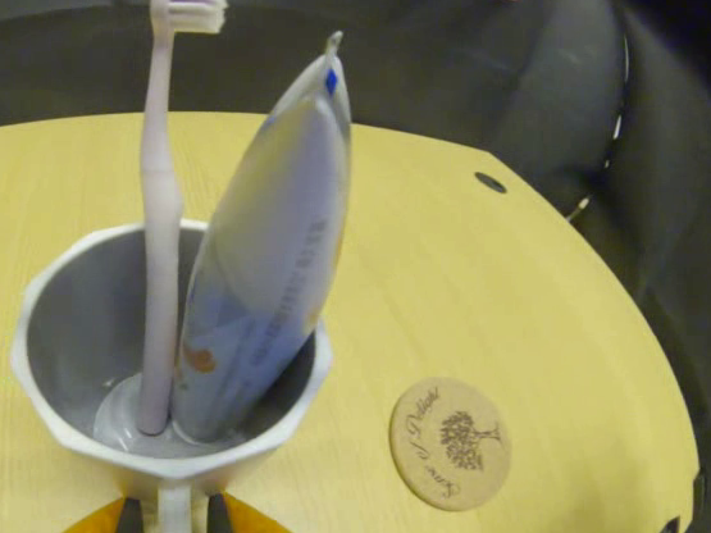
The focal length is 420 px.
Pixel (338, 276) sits 31.4 centimetres from the camera.
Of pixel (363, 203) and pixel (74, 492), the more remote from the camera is pixel (363, 203).
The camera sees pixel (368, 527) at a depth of 17.6 centimetres.
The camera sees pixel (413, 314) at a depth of 31.4 centimetres.
